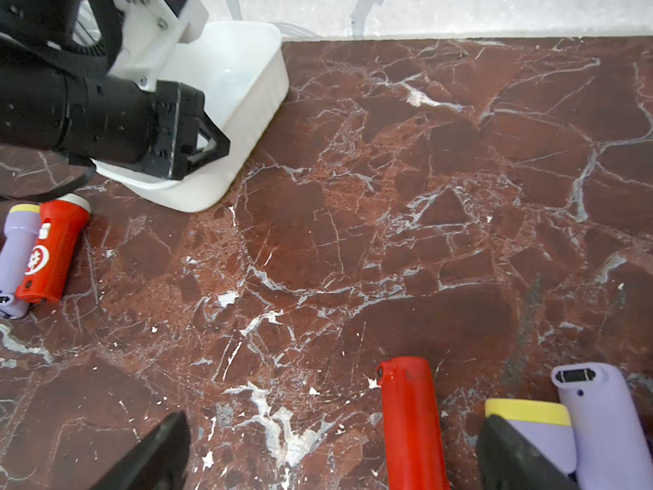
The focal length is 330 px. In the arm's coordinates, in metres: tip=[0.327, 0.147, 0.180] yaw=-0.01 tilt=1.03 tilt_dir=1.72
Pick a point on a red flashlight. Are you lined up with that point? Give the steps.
Red flashlight: pixel (414, 443)
Going straight down, the gripper lands at: (385, 444)
Error right in the picture ≈ 0.018 m
Error up in the picture ≈ 0.000 m
Picture right, in the arm's axes = (cos(yaw), sin(yaw)) = (cos(-0.01), sin(-0.01)) = (1.000, -0.010)
Picture up, in the arm's axes = (-sin(yaw), cos(yaw)) = (0.010, 1.000)
Move = error right · picture right + error up · picture up = 0.018 · (1.000, -0.010) + 0.000 · (0.010, 1.000) = (0.018, 0.000) m
Goal = tip + move = (0.327, 0.147) + (0.018, 0.000) = (0.345, 0.147) m
Length of the move = √(0.018² + 0.000²) = 0.018 m
Lined up (within 0.02 m)? 0.018 < 0.02, so yes
